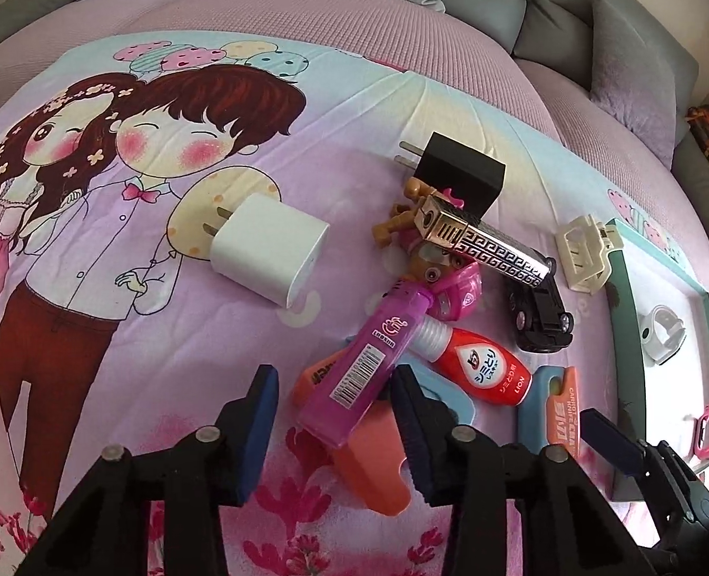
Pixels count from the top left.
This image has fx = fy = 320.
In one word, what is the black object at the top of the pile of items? Charger
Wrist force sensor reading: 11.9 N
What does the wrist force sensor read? The wrist force sensor reads 11.9 N.
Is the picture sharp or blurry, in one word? Sharp
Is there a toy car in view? Yes, there is a small black toy car.
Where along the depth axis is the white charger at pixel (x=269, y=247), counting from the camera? 13.4 cm
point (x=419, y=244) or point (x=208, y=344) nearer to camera Point (x=208, y=344)
